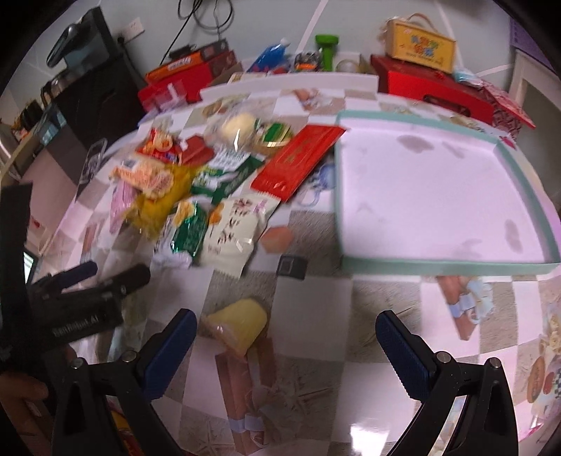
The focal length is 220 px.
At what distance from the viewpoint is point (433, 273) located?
15.1cm

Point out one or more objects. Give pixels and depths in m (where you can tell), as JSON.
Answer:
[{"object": "small yellow wrapped cake", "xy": [238, 323], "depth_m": 0.139}, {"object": "yellow carton", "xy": [421, 46]}, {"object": "shallow teal-rimmed tray", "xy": [345, 210], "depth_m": 0.201}]

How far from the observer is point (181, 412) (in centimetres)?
13.0

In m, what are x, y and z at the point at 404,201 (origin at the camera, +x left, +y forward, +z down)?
(-0.123, 0.194, -0.047)

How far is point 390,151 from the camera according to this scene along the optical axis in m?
0.234

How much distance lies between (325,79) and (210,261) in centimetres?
42.0

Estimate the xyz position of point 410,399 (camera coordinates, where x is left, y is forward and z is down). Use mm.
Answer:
(-97, 115, 117)

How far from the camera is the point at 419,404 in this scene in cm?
11.0

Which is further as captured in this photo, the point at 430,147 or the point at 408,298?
the point at 430,147

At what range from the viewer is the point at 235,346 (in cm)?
13.2

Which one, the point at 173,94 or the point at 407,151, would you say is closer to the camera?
the point at 407,151

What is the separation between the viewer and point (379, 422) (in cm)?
11.1

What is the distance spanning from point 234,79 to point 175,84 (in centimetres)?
19.6

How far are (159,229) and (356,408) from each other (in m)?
0.251

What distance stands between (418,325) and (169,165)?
0.309 metres

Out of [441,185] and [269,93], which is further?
[269,93]

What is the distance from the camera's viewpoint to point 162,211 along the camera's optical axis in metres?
0.207

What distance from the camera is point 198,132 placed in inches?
13.08
